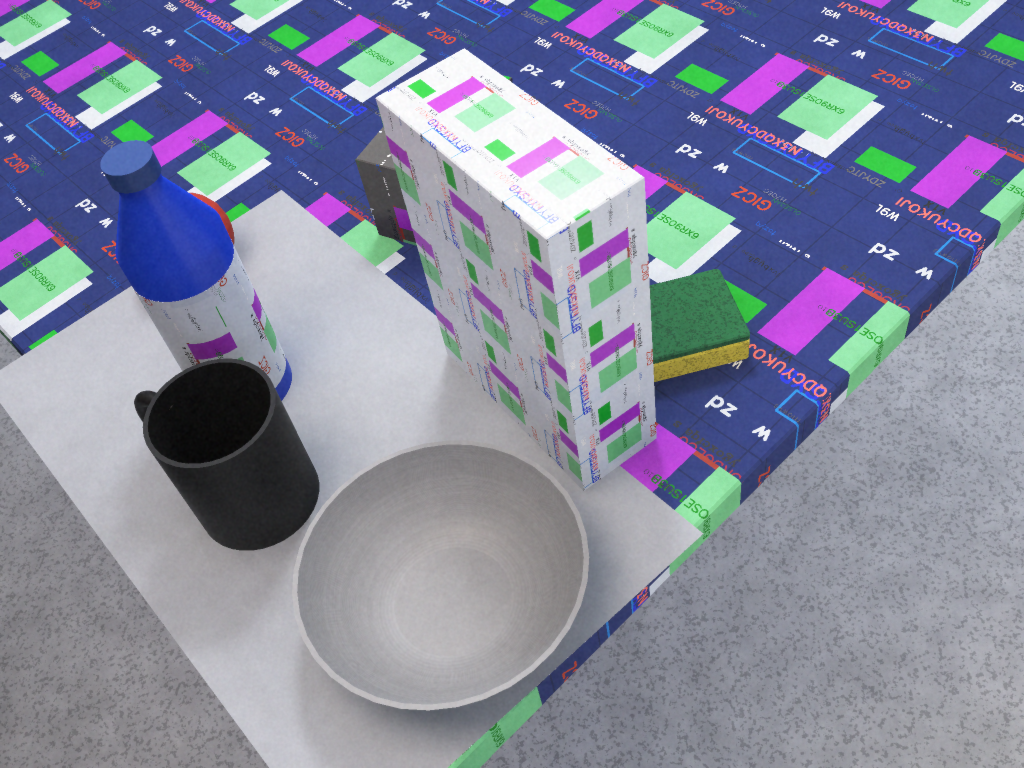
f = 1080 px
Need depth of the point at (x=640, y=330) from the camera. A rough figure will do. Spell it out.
Sixty centimetres
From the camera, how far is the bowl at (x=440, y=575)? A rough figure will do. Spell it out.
Sixty-five centimetres
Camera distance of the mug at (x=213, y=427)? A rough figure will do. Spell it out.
Sixty-nine centimetres
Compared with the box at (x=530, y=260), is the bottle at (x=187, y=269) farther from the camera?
Yes
